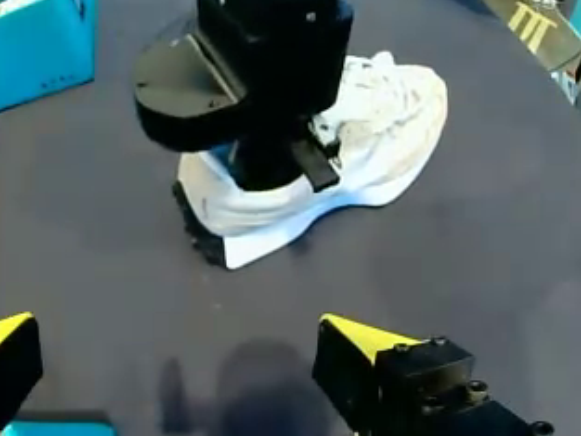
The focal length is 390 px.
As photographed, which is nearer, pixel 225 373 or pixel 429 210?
pixel 225 373

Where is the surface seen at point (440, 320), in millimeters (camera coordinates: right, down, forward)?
(136, 90, 322)

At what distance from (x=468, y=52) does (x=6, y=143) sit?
0.63m

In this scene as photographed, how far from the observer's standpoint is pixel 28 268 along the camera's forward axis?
32.1cm

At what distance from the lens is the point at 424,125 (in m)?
0.34

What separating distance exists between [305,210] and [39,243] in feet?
0.85

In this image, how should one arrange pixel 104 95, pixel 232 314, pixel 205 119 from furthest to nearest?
pixel 104 95 > pixel 232 314 > pixel 205 119

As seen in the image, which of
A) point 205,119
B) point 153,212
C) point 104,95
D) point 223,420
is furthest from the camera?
point 104,95

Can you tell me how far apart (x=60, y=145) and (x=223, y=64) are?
30.3 centimetres

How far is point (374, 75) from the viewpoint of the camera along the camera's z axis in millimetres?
320

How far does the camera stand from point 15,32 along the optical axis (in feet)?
1.07

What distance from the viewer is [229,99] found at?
18.3cm

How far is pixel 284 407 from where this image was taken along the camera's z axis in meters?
0.29

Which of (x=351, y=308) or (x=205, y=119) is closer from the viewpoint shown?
(x=205, y=119)

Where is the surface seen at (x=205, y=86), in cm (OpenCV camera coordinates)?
(-4.1, -6.6, 18.6)

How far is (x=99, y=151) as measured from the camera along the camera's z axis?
0.39 metres

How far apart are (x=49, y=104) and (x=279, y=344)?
0.40 m

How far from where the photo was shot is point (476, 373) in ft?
0.98

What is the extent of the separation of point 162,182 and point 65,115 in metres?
0.17

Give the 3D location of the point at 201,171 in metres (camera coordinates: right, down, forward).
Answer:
(-0.062, -0.032, 0.266)

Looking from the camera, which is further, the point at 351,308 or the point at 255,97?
the point at 351,308

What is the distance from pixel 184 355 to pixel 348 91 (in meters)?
0.25

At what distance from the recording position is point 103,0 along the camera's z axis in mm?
526
